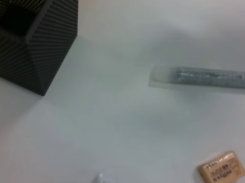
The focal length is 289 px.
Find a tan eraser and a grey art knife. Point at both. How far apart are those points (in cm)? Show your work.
Tan eraser: pixel (222, 170), depth ≈ 23.8 cm
Grey art knife: pixel (206, 77), depth ≈ 26.4 cm
Offset across the image ≈ 7.7 cm
Depth offset = 26.4 - 23.8 = 2.6 cm
Total distance = √(offset across the image² + depth offset²) = √(7.7² + 2.6²) = 8.1 cm
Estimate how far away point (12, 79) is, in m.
0.250
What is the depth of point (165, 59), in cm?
27.8
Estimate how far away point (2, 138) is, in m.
0.243
